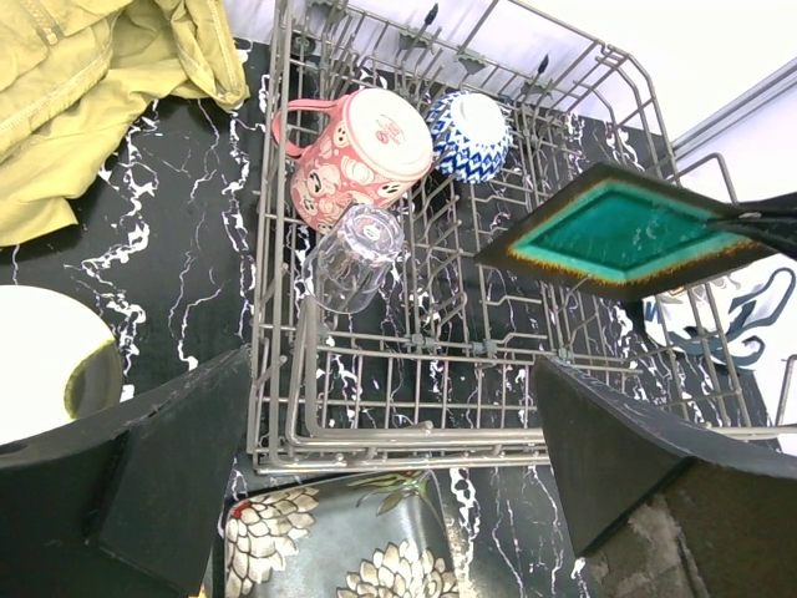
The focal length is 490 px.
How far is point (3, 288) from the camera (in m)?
0.363
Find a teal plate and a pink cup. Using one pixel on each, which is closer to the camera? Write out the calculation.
Teal plate: at (624, 236), depth ≈ 44.0 cm
Pink cup: at (371, 152), depth ≈ 37.3 cm
Compare the depths: 37.3 < 44.0
Answer: pink cup
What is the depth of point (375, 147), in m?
0.377
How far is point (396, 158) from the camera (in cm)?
38.5
